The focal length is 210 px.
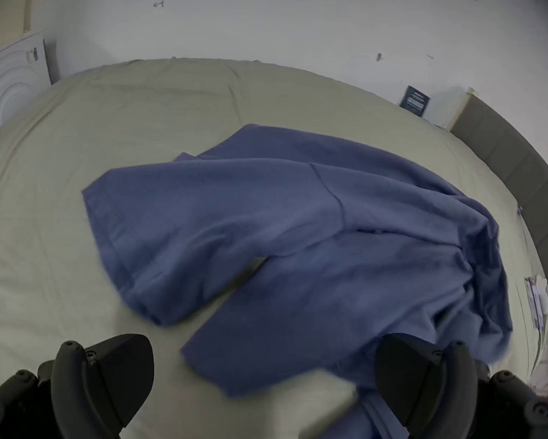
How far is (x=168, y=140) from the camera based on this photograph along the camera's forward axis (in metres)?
0.192

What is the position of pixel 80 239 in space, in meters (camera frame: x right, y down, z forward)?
(-0.152, 0.012, 0.116)

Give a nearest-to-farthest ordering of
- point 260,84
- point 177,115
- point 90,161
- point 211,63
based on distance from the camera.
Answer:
point 90,161 < point 177,115 < point 260,84 < point 211,63

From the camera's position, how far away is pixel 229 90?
321 mm

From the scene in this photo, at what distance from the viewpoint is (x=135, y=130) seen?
19.5 cm

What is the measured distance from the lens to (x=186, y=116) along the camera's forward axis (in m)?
0.230

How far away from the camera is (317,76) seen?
653 mm

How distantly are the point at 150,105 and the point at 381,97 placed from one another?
958 millimetres

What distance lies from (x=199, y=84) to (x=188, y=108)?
134 mm

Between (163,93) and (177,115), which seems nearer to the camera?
(177,115)

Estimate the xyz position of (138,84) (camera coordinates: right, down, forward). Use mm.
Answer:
(-268, -282, 304)

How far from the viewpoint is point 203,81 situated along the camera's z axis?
1.121 ft

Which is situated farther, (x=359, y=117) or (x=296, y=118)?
(x=359, y=117)

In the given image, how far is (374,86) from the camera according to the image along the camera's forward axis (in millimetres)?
754

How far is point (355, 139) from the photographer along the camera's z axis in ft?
0.962

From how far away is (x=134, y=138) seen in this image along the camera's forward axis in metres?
0.186

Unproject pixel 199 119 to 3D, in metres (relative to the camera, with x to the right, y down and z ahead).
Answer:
(-0.090, -0.127, 0.231)

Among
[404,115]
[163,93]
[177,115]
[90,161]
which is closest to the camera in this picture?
[90,161]

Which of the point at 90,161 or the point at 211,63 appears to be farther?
the point at 211,63

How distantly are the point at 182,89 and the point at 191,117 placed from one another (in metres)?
0.131

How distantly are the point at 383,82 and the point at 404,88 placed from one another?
116 millimetres

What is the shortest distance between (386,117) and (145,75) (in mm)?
613

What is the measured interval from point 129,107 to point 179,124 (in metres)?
0.118
